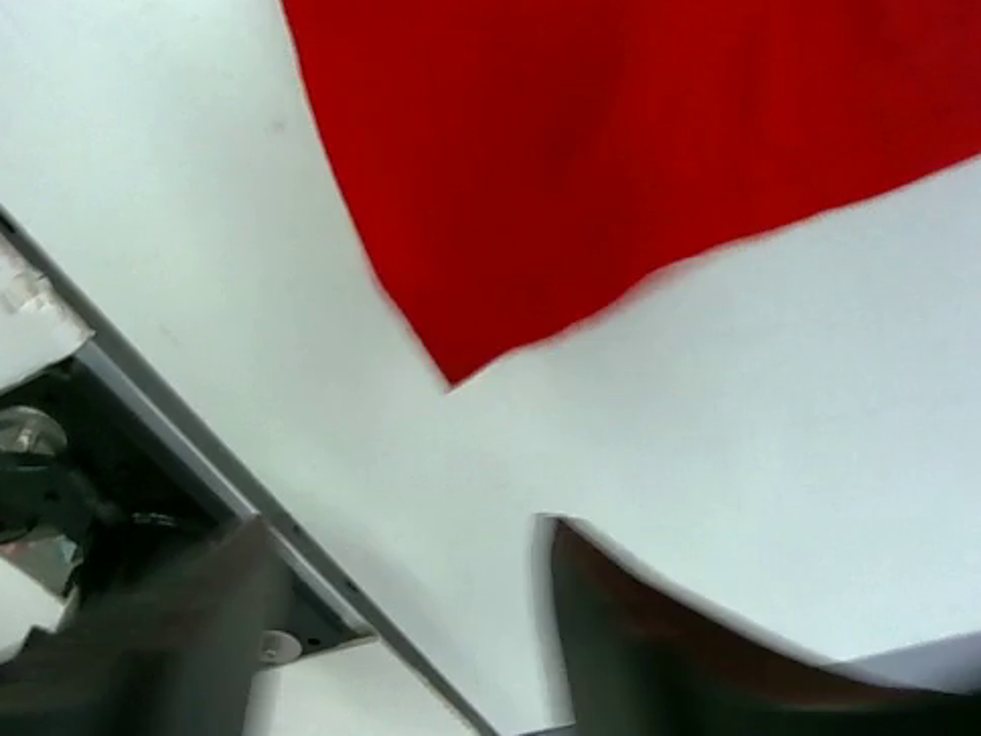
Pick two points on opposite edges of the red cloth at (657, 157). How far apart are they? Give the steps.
True span ≈ 18.4 cm
Opposite edges: (331, 157), (967, 157)
Span in pixels = 967 - 331 = 636 px
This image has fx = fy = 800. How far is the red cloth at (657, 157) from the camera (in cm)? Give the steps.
Depth = focal length * true span / span in pixels = 800 * 18.4 / 636 = 23.1 cm
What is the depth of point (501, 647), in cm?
40.6
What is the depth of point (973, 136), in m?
0.223
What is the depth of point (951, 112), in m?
0.219
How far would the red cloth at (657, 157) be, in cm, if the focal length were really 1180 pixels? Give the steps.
Depth = focal length * true span / span in pixels = 1180 * 18.4 / 636 = 34.1 cm
